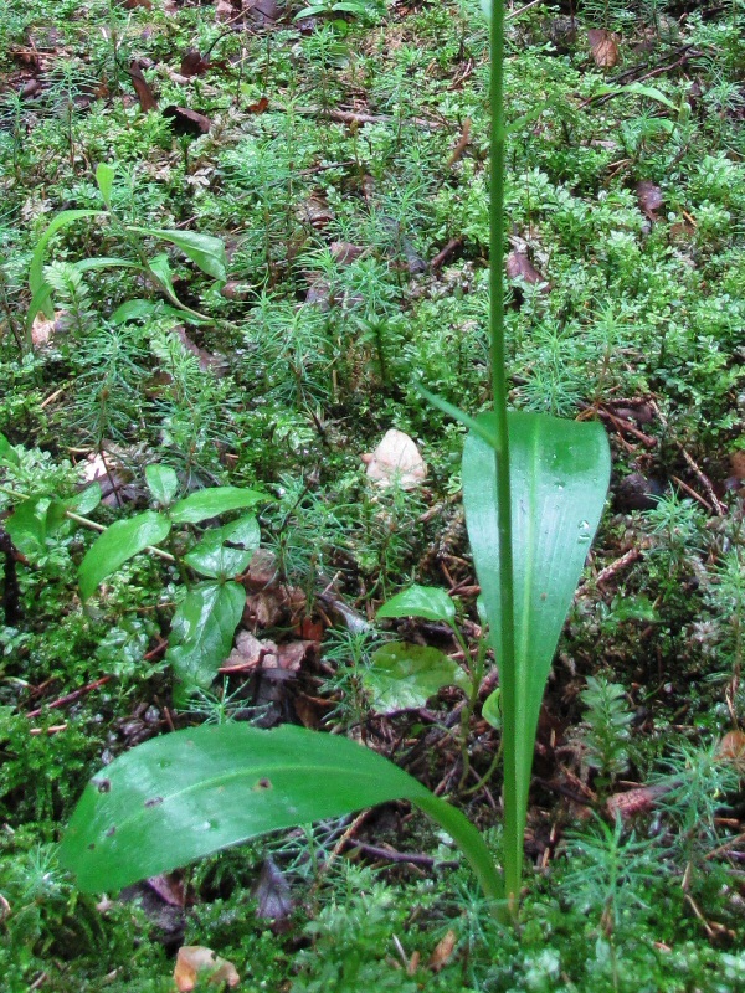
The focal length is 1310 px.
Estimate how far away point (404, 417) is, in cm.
55.2
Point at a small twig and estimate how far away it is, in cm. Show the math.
Pixel: (399, 855)
Edges: (345, 844), (456, 867)
Apparent size = √((456 − 345)² + (867 − 844)²) = 113 px
True size ≈ 3.6 cm
Distance from the camera = focal length × true size / apparent size = 1310 × 3.6 / 113 = 41.7 cm
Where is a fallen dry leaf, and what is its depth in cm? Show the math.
Pixel: (396, 462)
Edges: (374, 451), (426, 477)
Apparent size = √((426 − 374)² + (477 − 451)²) = 58 px
True size ≈ 2.4 cm
Distance from the camera = focal length × true size / apparent size = 1310 × 2.4 / 58 = 54.2 cm
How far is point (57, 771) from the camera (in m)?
0.432
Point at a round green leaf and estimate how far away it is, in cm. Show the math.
Pixel: (235, 798)
Edges: (75, 813), (455, 809)
Apparent size = √((455 − 75)² + (813 − 809)²) = 380 px
True size ≈ 10.3 cm
Distance from the camera = focal length × true size / apparent size = 1310 × 10.3 / 380 = 35.5 cm
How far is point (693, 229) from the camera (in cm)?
63.5
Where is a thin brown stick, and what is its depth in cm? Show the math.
Pixel: (70, 696)
Edges: (27, 716), (111, 677)
Apparent size = √((111 − 27)² + (716 − 677)²) = 93 px
True size ≈ 3.2 cm
Distance from the camera = focal length × true size / apparent size = 1310 × 3.2 / 93 = 45.1 cm
